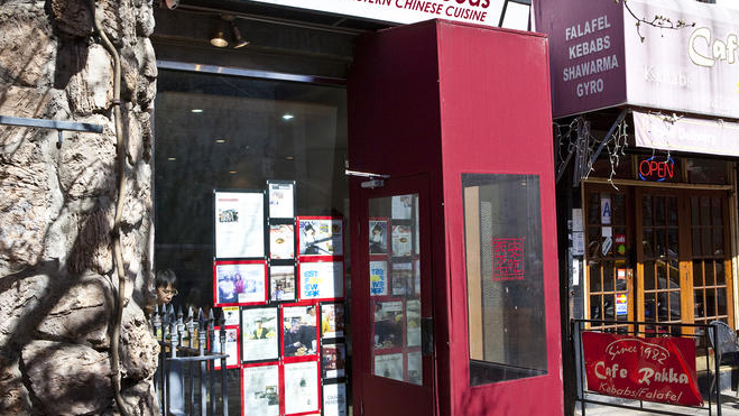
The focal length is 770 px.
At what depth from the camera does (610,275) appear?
952 cm

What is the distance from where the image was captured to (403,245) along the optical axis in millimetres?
6677

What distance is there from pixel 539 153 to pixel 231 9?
2.97 m

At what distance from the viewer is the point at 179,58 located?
6.61 metres

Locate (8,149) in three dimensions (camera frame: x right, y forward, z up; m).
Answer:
(-1.39, 2.96, 0.22)

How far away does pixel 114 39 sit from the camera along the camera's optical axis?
11.0 feet

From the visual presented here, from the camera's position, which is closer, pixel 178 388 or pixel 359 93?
pixel 178 388

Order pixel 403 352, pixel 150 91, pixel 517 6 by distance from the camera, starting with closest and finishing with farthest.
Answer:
pixel 150 91 → pixel 403 352 → pixel 517 6

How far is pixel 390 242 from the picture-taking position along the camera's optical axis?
680 cm

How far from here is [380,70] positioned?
6.95m

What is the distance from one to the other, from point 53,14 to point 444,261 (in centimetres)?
387

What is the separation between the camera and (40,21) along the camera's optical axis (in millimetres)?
3069

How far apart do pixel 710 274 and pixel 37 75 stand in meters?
9.91

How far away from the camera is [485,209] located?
6.56 metres

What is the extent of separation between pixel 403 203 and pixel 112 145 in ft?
12.1

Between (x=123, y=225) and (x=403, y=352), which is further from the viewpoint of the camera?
(x=403, y=352)

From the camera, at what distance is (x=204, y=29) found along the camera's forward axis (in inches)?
258

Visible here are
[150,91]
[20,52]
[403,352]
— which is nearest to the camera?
[20,52]

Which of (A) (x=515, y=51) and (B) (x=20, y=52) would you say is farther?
(A) (x=515, y=51)

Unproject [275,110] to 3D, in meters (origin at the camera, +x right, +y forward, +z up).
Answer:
(-0.88, 7.18, 0.91)

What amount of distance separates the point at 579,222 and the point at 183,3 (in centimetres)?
522

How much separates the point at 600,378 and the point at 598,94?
297 cm

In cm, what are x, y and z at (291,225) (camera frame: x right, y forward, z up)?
(-72, 710, -17)
